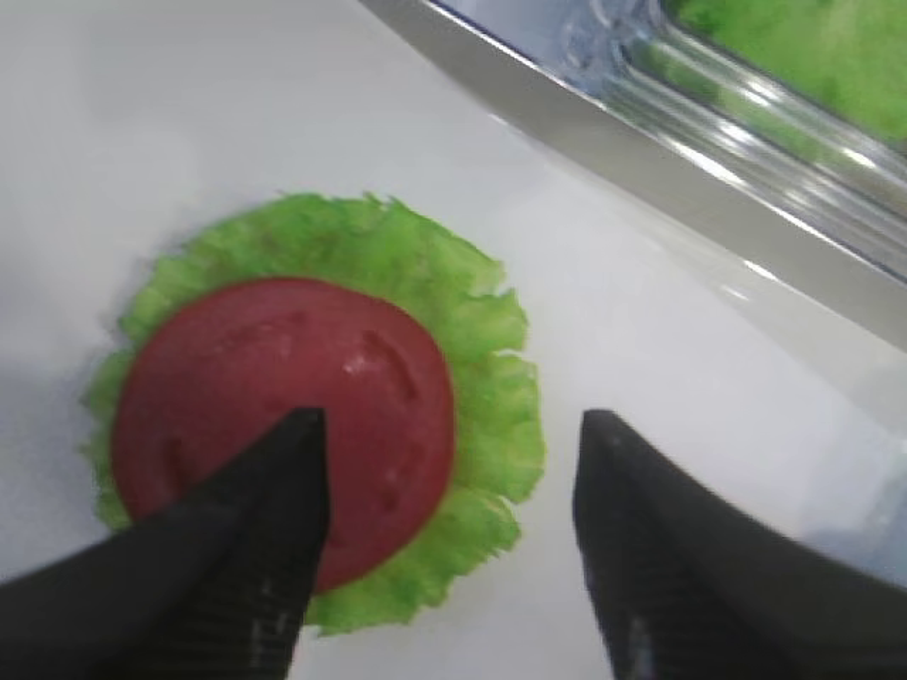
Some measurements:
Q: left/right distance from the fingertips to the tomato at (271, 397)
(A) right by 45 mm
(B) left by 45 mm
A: (B) left by 45 mm
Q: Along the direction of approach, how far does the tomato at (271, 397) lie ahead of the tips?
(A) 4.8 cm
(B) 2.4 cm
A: (A) 4.8 cm
